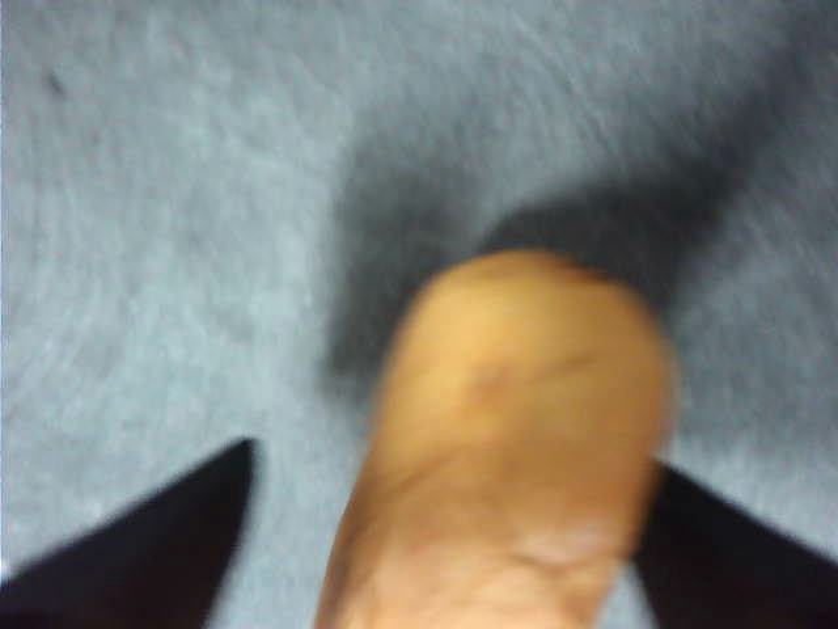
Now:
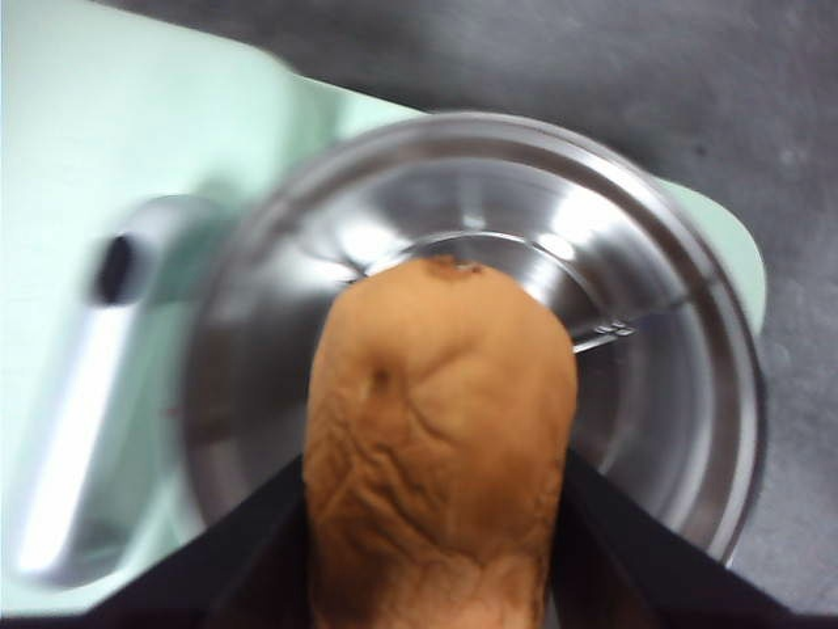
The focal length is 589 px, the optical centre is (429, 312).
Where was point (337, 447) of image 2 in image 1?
moved
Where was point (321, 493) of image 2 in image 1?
on the gripper
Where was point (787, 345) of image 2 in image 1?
out of view
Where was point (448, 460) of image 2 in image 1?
moved
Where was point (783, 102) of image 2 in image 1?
out of view
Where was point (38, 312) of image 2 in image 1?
out of view
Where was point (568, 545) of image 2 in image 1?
on the gripper
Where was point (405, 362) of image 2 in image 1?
moved
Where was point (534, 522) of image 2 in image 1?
on the gripper
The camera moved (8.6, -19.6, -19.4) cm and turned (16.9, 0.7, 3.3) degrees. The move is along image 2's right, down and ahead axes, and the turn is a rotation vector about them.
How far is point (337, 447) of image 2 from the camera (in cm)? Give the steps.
Match in image 1: it moved, so can't triangulate
Estimated depth ≈ 8.3 cm
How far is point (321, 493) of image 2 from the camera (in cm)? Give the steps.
Match in image 1: it moves with the camera, so can't triangulate
Estimated depth ≈ 8.6 cm
